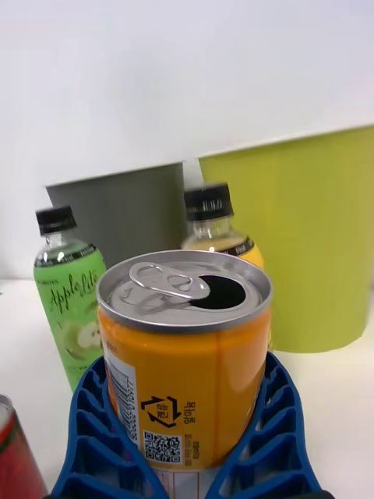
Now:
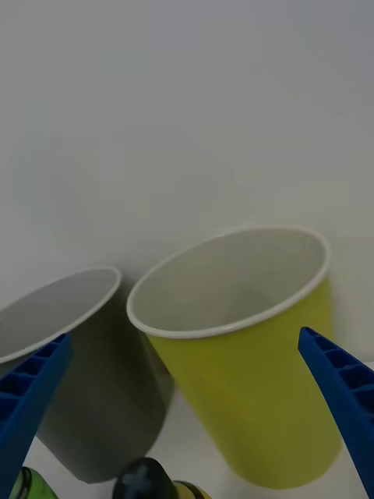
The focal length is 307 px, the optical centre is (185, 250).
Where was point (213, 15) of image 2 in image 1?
out of view
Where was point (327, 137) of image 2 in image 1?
out of view
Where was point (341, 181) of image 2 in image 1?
out of view
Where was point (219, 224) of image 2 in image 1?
[282, 130]
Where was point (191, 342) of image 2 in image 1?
[253, 155]
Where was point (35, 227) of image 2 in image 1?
[115, 122]
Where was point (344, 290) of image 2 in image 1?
out of view
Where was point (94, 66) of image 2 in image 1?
out of view
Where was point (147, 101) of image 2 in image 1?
[243, 5]
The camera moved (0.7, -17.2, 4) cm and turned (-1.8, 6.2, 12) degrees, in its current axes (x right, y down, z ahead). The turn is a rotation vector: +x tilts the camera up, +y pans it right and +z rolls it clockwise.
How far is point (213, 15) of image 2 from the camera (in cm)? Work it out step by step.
Match in image 1: out of view, so can't triangulate
Estimated depth ≈ 31.0 cm
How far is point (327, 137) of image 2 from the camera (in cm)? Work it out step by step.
Match in image 1: out of view, so can't triangulate
Estimated depth ≈ 32.8 cm
